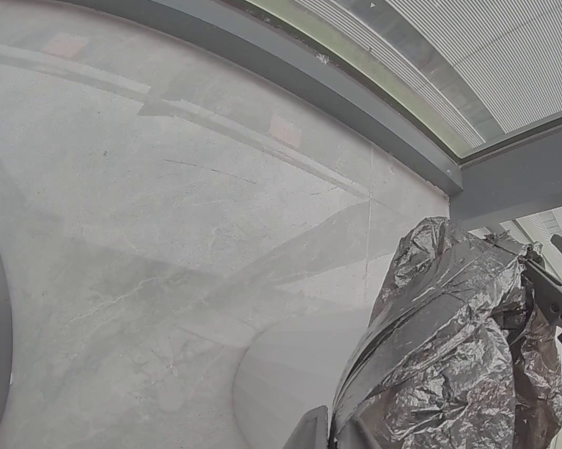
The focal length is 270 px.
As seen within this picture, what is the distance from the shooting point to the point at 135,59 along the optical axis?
29.5 cm

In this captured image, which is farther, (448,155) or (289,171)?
(448,155)

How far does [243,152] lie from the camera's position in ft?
1.089

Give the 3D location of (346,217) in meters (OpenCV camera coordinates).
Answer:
(0.093, -0.011, 0.382)

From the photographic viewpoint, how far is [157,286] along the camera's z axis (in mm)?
254

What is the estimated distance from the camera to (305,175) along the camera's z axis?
36.5 cm

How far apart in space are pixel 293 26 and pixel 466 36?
0.261 meters

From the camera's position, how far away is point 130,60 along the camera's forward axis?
292 mm

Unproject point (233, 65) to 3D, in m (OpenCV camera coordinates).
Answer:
(-0.069, -0.219, 0.358)

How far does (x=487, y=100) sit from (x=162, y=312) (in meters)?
0.602

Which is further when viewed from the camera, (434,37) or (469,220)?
(469,220)

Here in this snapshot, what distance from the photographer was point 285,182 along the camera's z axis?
0.348 metres

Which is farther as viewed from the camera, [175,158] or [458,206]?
[458,206]

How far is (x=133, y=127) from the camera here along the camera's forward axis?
0.913 ft

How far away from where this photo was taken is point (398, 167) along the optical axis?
47.1 centimetres

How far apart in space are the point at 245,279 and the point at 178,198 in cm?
11.2

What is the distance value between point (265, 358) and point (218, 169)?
21.7cm

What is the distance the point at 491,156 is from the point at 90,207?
644 millimetres

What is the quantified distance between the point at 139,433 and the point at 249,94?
16.03 inches

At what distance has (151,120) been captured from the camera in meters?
0.288

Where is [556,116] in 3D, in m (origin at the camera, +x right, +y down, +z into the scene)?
(0.497, -0.233, 0.343)
